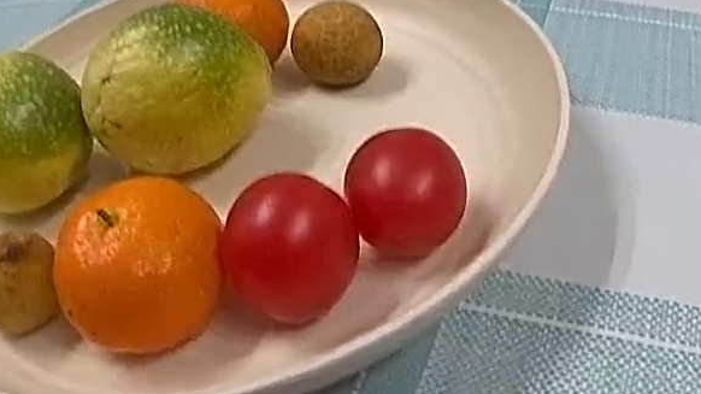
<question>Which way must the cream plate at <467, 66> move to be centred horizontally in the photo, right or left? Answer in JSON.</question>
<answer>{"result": "left"}</answer>
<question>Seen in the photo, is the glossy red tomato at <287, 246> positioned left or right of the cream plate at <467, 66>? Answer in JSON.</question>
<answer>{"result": "left"}</answer>
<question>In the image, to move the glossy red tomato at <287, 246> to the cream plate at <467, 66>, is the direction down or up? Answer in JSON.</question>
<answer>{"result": "up"}</answer>
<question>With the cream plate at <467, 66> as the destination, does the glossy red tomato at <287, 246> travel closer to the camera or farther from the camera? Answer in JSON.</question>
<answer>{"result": "farther"}</answer>
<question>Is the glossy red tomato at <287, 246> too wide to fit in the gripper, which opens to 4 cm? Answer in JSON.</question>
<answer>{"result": false}</answer>
